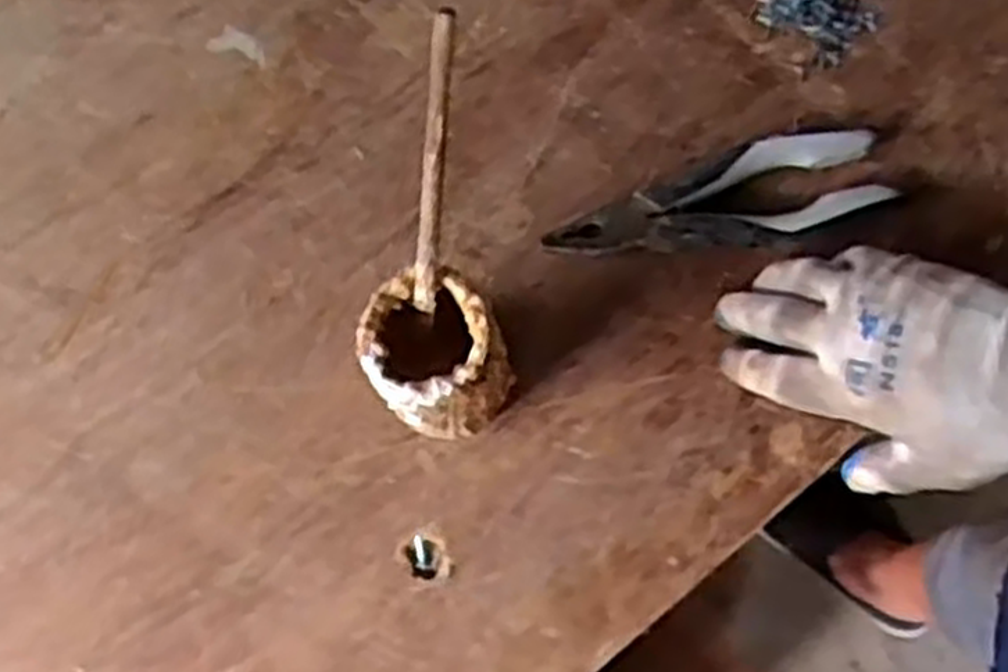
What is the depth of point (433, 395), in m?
0.505
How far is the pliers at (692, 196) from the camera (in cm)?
58.6
